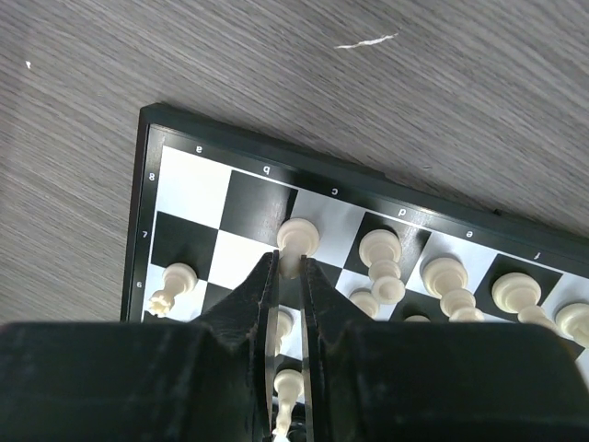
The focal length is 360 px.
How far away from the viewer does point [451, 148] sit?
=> Approx. 162 mm.
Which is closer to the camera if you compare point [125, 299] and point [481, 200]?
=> Point [481, 200].
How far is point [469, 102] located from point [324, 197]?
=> Approx. 74 mm.
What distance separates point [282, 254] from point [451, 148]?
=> Approx. 90 mm.
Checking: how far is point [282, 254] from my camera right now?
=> Approx. 158 mm.
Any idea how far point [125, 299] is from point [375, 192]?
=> Approx. 147 mm.
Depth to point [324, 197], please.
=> Approx. 161 mm.
